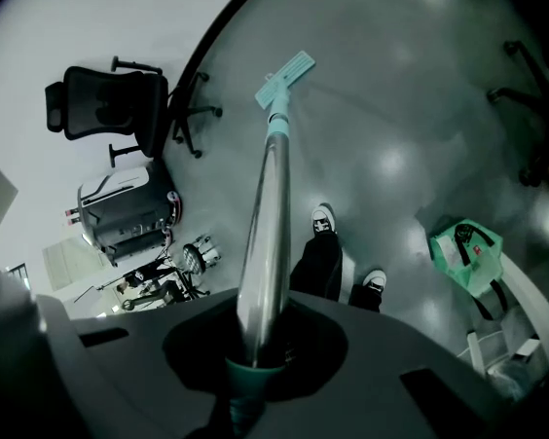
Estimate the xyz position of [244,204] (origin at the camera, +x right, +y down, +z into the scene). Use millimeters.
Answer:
(-209, -102, 1017)

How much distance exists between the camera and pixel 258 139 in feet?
2.64

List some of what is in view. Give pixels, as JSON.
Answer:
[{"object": "handle", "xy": [267, 225]}]

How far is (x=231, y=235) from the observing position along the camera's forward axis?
1200mm

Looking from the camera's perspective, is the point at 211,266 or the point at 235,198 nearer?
the point at 235,198

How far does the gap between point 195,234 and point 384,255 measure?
1.73 meters

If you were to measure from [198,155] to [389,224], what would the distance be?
1394 millimetres

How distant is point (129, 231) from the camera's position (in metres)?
1.17

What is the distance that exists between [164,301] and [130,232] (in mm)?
1195

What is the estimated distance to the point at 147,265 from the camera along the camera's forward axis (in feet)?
6.29

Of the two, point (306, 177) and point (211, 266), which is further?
point (211, 266)

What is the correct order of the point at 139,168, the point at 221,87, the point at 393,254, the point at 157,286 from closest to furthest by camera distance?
the point at 393,254 → the point at 221,87 → the point at 139,168 → the point at 157,286

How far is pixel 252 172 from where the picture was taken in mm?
901

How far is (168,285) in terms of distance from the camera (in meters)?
1.77

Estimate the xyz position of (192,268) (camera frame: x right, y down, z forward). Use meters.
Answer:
(-0.886, 0.540, 1.426)

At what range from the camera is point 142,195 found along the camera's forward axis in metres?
1.23

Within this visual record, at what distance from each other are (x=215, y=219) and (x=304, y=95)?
1.13 m

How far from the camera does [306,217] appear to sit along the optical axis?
2.663 feet
